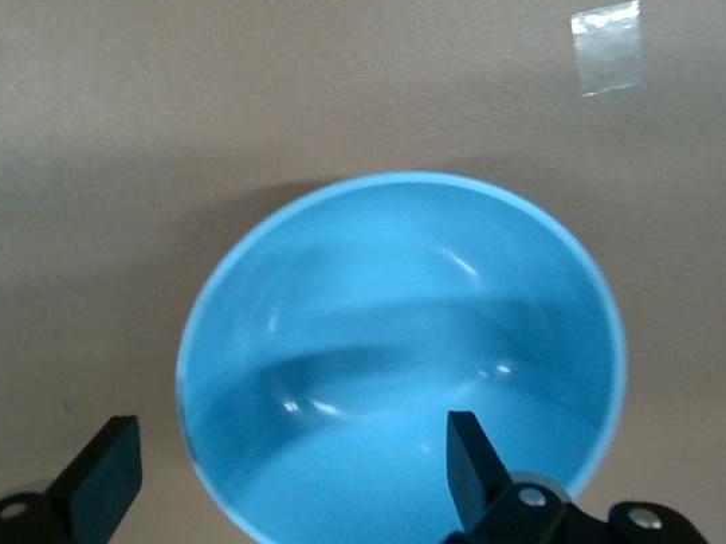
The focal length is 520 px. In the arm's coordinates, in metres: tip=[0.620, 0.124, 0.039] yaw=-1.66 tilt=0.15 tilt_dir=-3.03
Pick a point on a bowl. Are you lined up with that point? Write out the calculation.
Bowl: pixel (397, 298)
Going straight down, the gripper lands at: (299, 361)
Gap right in the picture ≈ 0.039 m
Gap up in the picture ≈ 0.024 m
Picture right, in the arm's axes = (cos(yaw), sin(yaw)) = (cos(-1.66), sin(-1.66)) = (-0.089, -0.996)
Picture up, in the arm's axes = (-sin(yaw), cos(yaw)) = (0.996, -0.089)
Move = gap right × picture right + gap up × picture up = 0.039 × (-0.089, -0.996) + 0.024 × (0.996, -0.089) = (0.020, -0.041) m
Target = tip + move = (0.620, 0.124) + (0.020, -0.041) = (0.640, 0.083) m
Length of the move = √(0.020² + (-0.041)²) = 0.046 m
Lined up (within 0.02 m)? 0.046 ≥ 0.02, so no
